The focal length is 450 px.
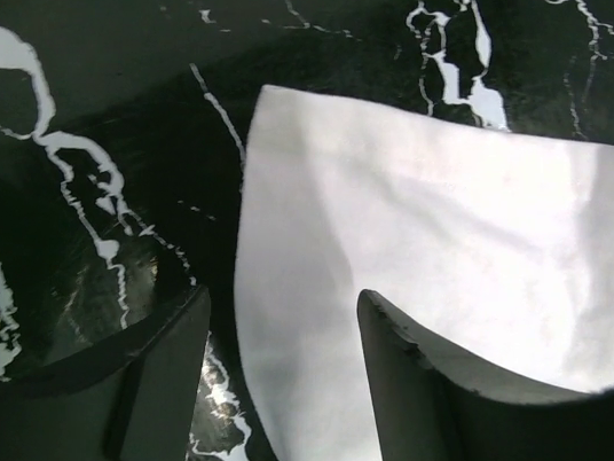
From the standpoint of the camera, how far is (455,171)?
0.16 m

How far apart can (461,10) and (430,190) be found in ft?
0.20

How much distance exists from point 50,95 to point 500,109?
15.1 centimetres

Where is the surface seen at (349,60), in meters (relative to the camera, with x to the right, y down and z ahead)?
(0.014, -0.056, 0.150)

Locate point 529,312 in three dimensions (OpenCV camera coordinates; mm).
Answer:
(88, 33, 179)

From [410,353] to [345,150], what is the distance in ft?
0.27

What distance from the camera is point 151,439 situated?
0.286 ft

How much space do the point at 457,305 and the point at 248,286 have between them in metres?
0.08

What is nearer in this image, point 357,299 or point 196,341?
point 196,341

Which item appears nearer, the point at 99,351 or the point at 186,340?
the point at 99,351

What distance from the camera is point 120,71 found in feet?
0.46

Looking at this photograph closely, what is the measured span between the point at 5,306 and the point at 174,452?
89 millimetres

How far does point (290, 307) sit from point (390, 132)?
0.235 feet

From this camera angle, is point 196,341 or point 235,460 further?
point 235,460

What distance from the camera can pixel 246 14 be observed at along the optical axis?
0.467ft

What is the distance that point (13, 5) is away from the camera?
0.13 meters

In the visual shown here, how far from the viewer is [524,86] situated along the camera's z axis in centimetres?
16.0

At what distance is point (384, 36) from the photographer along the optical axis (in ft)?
0.49

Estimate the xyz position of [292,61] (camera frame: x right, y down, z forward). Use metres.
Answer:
(-0.005, -0.055, 0.147)

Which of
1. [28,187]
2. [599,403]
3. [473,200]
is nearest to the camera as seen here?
[599,403]

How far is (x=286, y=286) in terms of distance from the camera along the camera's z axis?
163mm

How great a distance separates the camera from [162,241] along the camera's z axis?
153mm

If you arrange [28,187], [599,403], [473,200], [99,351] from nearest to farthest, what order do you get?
[599,403] < [99,351] < [28,187] < [473,200]
